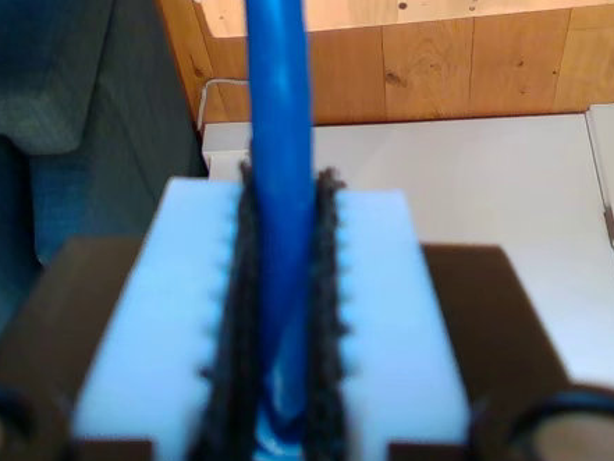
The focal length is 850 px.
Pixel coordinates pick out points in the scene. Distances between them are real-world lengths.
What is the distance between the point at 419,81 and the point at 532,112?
0.306 metres

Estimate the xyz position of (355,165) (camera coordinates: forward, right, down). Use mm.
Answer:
(2134, 123, -165)

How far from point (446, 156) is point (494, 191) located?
0.155m

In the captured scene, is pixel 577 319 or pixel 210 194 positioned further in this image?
pixel 577 319

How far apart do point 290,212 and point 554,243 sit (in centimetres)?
192.3

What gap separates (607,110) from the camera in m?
2.092

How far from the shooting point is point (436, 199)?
205.6 centimetres

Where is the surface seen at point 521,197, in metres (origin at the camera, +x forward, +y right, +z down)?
(2.026, 0.511, -0.080)

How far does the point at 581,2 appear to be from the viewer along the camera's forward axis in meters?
0.764

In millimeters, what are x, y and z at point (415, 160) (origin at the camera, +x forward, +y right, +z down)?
(2118, 272, -174)

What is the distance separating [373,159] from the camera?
2135 millimetres

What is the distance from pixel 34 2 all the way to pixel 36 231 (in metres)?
0.319

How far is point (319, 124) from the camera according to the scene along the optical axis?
2.195 meters

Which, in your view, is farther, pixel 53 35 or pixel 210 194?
pixel 53 35

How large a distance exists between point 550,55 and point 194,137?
2.825 ft

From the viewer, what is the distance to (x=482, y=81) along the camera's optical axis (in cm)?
203.5

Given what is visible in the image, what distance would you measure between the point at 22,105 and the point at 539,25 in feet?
3.921

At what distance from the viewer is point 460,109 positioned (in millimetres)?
2123

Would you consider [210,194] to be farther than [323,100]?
No

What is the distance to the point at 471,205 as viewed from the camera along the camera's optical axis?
2036 millimetres

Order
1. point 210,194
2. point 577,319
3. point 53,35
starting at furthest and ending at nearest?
point 577,319
point 53,35
point 210,194

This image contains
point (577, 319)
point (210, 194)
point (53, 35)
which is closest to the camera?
point (210, 194)

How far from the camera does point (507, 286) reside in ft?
0.304
